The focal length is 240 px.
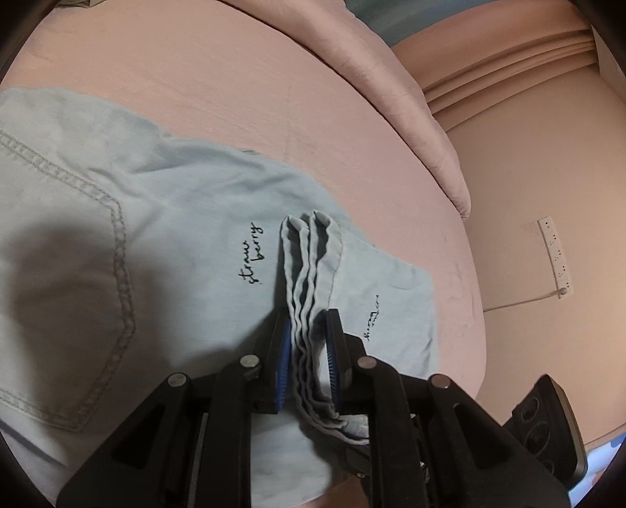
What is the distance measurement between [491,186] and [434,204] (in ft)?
3.101

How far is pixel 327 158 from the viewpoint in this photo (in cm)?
24.3

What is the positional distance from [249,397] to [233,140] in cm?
16.7

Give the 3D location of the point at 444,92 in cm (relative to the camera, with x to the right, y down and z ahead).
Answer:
(79.1, -100.0, 107.1)

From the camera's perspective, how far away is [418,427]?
5.9 centimetres

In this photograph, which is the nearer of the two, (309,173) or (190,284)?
(190,284)

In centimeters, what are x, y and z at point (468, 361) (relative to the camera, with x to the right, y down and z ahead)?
(34.8, 24.0, 43.1)

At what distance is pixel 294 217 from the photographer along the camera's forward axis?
0.486 feet

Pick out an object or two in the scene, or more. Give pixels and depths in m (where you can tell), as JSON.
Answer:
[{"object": "pink bed", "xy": [235, 86], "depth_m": 0.178}, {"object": "pale blue pants", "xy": [164, 251], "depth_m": 0.096}, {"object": "white power strip", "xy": [554, 254]}]

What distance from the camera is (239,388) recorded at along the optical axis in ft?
0.201

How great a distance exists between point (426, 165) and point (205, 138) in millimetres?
660

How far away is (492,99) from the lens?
3.376ft

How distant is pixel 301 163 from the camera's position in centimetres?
20.9

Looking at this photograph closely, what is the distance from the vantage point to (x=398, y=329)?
21.0 cm

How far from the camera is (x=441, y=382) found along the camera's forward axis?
2.46 inches

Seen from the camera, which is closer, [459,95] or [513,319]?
[513,319]

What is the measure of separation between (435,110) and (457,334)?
1.468 m

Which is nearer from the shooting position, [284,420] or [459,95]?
[284,420]
